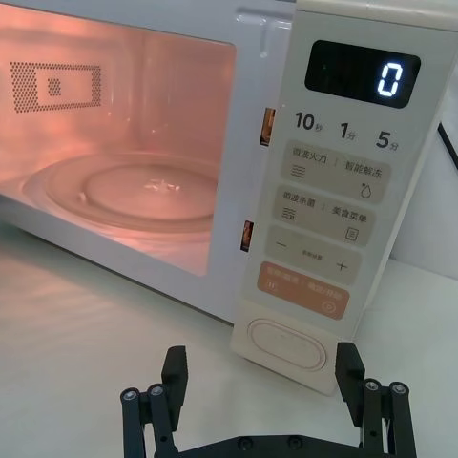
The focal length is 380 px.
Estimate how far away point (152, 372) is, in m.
0.27
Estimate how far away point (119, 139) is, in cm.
58.2
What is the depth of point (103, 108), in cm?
54.8
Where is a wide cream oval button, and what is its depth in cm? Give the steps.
Location: (273, 338)
Endpoints: (248, 327), (325, 361)
Size in the image = sqrt((325 - 248)^2 + (361 - 327)^2) = 84 px
Actual size ≈ 5.7 cm
Depth = focal length * actual size / size in the image = 380 * 5.7 / 84 = 25.8 cm
